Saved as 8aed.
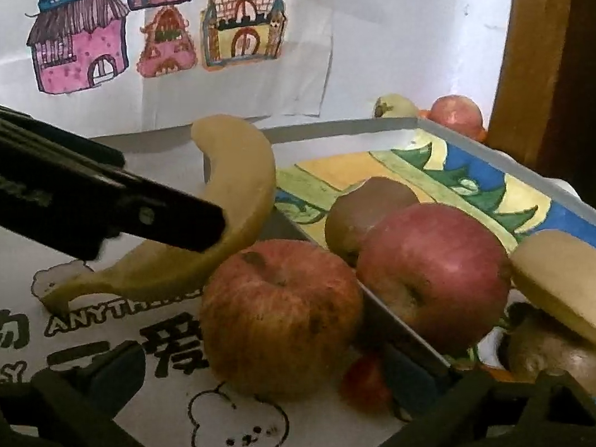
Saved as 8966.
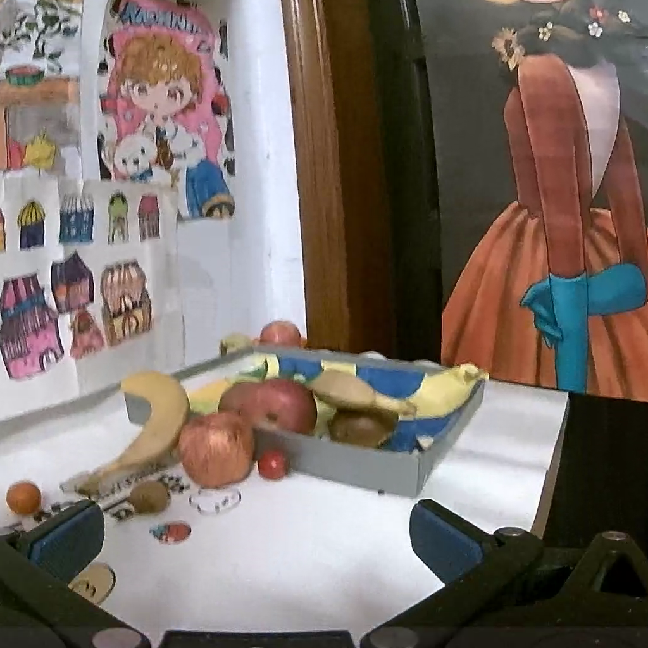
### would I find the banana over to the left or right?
left

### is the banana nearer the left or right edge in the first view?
left

